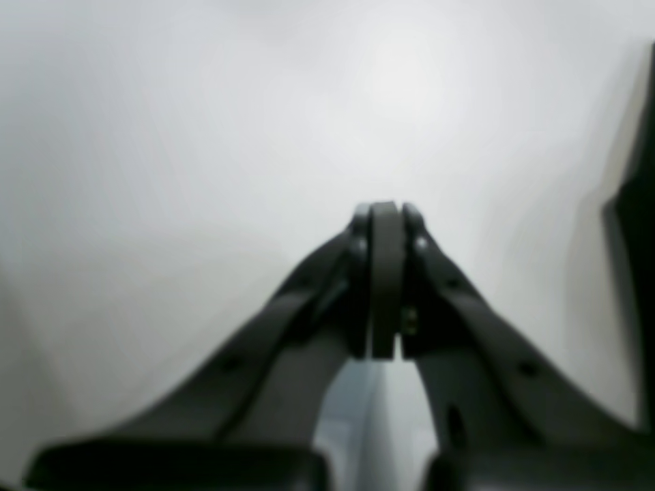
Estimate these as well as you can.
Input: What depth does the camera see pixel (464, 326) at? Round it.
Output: About 3 inches
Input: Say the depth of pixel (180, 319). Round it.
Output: About 5 inches
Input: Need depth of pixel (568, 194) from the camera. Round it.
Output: About 5 inches
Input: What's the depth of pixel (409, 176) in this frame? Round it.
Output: About 5 inches
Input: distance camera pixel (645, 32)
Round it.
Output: About 6 inches
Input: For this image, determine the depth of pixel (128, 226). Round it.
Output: About 5 inches
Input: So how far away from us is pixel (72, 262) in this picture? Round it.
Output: About 5 inches
